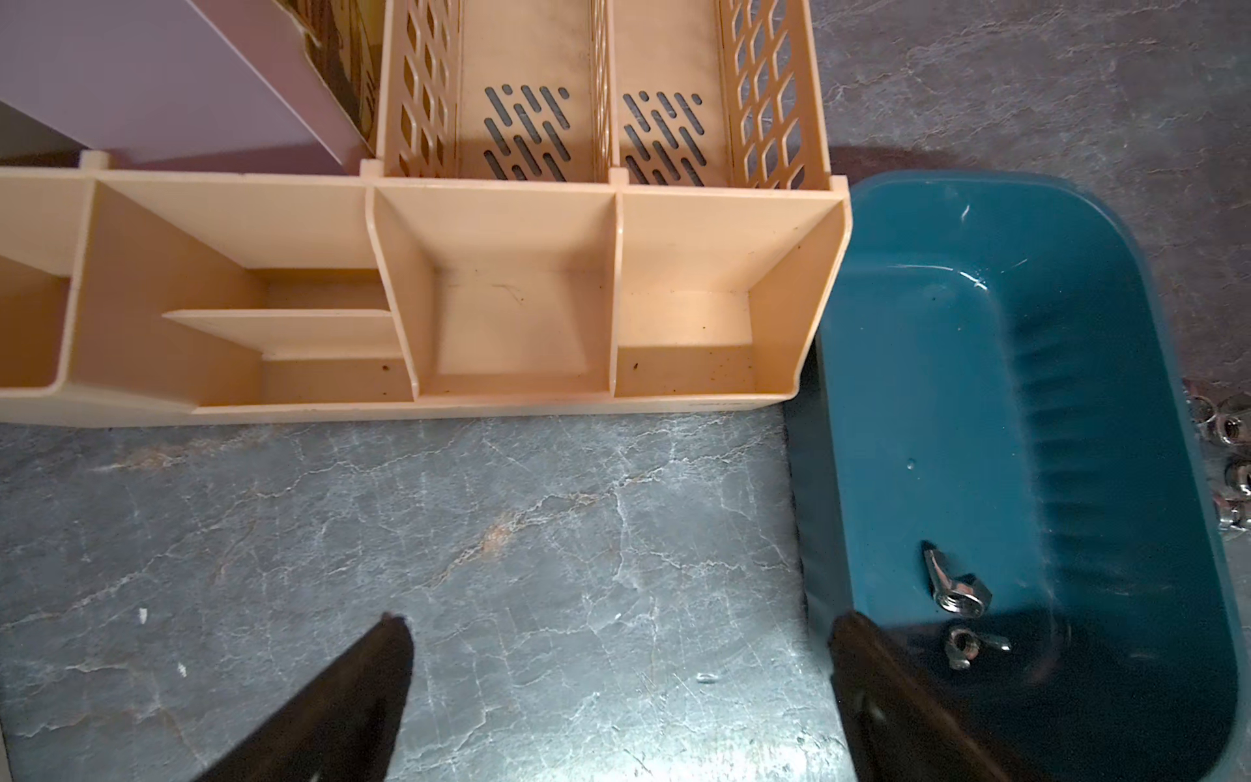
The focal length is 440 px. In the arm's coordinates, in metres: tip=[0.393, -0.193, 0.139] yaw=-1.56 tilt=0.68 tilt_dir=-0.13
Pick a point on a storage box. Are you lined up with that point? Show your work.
Storage box: at (949, 405)
Spot straight below the gripper: (592, 549)
Error right in the picture ≈ 0.205 m
Error up in the picture ≈ 0.071 m
Picture right, in the arm's axes = (cos(yaw), sin(yaw)) = (cos(-1.56), sin(-1.56)) = (0.011, -1.000)
Picture up, in the arm's axes = (-sin(yaw), cos(yaw)) = (1.000, 0.011)
Move = error right × picture right + error up × picture up = 0.205 × (0.011, -1.000) + 0.071 × (1.000, 0.011) = (0.073, -0.204) m
New position = tip + move = (0.393, -0.193) + (0.073, -0.204) = (0.466, -0.397) m
Distance to move = √(0.073² + (-0.204)²) = 0.217 m
Lined up (within 0.02 m)? 0.217 ≥ 0.02, so no
